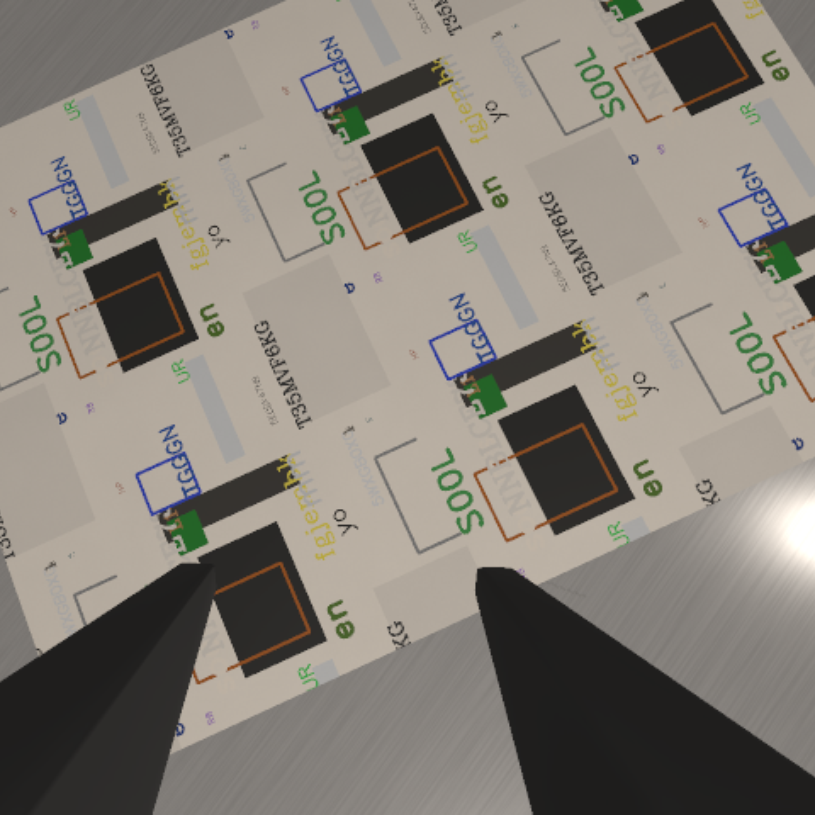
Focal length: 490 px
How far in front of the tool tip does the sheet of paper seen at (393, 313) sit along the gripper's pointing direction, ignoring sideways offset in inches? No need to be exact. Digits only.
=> 3
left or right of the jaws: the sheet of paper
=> right
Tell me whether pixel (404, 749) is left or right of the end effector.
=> right
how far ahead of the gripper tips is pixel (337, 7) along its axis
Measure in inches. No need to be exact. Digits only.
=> 5
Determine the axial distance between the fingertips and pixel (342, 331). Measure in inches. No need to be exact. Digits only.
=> 3
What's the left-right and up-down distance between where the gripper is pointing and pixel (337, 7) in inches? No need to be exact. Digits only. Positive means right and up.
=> [0, 5]
